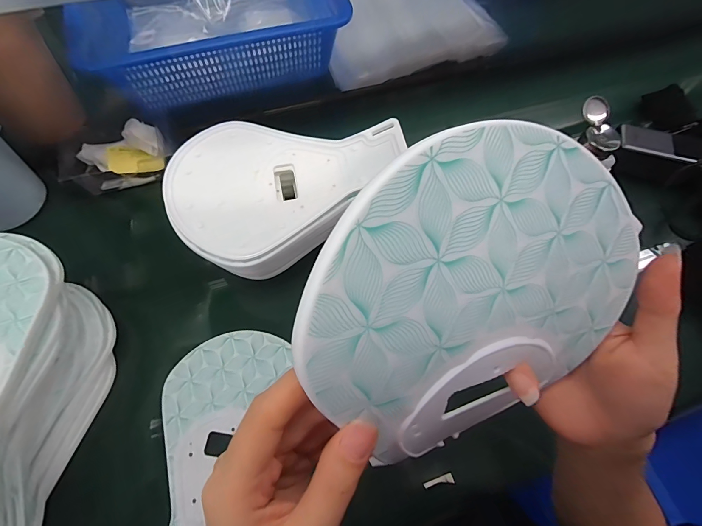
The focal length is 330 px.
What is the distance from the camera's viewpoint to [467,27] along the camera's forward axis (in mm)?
591

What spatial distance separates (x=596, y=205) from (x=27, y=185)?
638mm

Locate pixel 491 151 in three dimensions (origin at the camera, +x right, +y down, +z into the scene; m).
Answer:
(0.055, -0.043, 0.130)

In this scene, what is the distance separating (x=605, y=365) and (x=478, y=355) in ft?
0.321

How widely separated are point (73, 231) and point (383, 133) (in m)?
0.533

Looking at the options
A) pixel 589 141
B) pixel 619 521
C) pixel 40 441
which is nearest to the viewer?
pixel 619 521

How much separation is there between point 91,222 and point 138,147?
180mm

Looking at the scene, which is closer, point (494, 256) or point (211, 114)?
point (494, 256)

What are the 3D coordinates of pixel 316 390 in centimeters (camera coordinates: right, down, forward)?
(-1.2, 4.5, 11.9)

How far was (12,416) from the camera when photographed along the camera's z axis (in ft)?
0.929

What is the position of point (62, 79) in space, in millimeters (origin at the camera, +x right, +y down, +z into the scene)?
(-432, -274, 500)

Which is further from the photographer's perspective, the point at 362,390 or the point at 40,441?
the point at 40,441

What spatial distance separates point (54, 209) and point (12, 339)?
31.7 cm

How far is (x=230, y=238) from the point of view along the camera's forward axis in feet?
1.131

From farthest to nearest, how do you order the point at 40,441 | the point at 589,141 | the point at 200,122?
the point at 200,122 → the point at 589,141 → the point at 40,441

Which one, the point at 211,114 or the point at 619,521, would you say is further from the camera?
the point at 211,114

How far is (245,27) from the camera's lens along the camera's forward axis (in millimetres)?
618

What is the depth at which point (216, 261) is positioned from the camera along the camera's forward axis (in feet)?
1.102

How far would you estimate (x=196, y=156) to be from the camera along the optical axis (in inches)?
14.72

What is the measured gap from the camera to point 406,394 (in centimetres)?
14.2

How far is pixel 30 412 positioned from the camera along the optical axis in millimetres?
322

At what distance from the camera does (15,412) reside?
0.285 meters

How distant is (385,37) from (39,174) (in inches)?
23.12
